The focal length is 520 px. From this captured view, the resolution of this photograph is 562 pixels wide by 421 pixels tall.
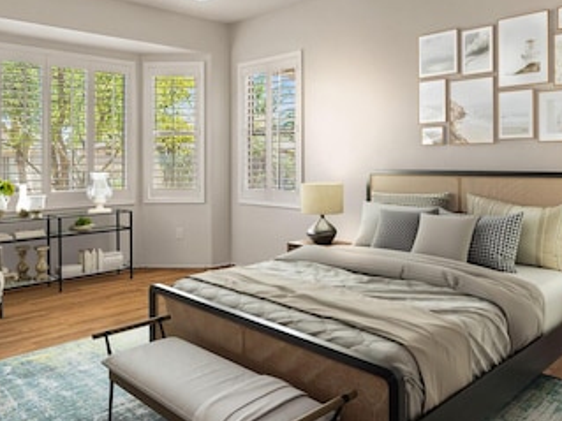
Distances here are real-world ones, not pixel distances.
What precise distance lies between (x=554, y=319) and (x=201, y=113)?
4.28m

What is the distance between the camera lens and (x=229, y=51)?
20.0 feet

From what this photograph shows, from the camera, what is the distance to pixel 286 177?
5.62m

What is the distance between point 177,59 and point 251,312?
13.8ft

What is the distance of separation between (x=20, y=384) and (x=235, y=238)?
130 inches

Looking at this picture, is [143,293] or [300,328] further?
[143,293]

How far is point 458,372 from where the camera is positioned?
7.38 ft

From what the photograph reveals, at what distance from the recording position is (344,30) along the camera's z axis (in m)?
4.87

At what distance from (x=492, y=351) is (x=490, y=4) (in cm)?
268

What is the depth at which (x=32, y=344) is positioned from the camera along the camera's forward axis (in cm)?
383

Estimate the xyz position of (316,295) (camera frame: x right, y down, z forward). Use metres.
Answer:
(0.18, 0.43, 2.74)

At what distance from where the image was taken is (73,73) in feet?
18.1

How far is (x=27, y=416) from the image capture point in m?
2.82

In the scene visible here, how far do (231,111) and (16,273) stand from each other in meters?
2.89

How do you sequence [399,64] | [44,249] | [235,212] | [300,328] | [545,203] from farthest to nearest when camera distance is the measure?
[235,212]
[44,249]
[399,64]
[545,203]
[300,328]

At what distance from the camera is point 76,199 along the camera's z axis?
567cm

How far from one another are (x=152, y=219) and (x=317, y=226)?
2.28 metres

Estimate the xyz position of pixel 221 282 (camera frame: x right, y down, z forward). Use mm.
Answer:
(-348, 405, 3052)

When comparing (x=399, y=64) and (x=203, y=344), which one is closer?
(x=203, y=344)

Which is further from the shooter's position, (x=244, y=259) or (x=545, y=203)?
(x=244, y=259)

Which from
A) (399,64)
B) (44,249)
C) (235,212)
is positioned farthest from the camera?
(235,212)

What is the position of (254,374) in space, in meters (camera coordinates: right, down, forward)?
(-0.11, 0.69, 2.30)

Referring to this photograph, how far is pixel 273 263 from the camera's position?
3.63 meters
